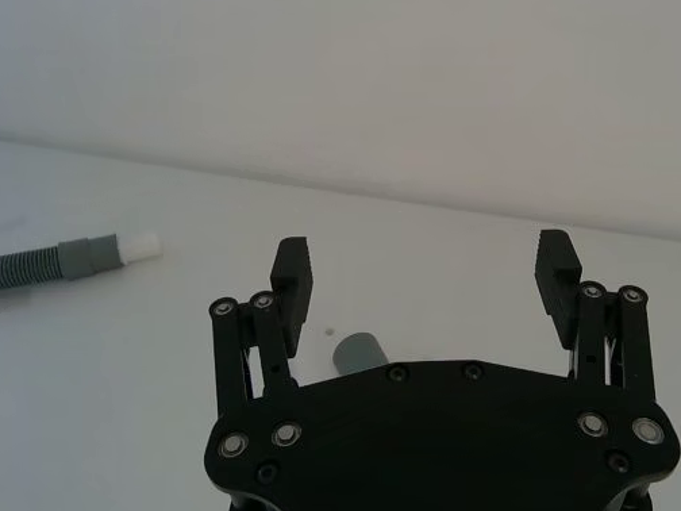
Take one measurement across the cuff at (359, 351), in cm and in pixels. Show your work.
Real size ≈ 3.0 cm
Edges: (333, 359), (379, 346)
Apparent size = √((379 − 333)² + (359 − 346)²) = 48 px
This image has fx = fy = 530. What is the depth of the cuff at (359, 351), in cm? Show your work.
Depth = focal length × real size / apparent size = 530 × 3.0 / 48 = 33.1 cm
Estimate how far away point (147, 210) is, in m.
0.460
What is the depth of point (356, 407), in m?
0.109
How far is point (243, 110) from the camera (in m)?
0.489
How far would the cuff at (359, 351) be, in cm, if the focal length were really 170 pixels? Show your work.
Depth = focal length × real size / apparent size = 170 × 3.0 / 48 = 10.6 cm
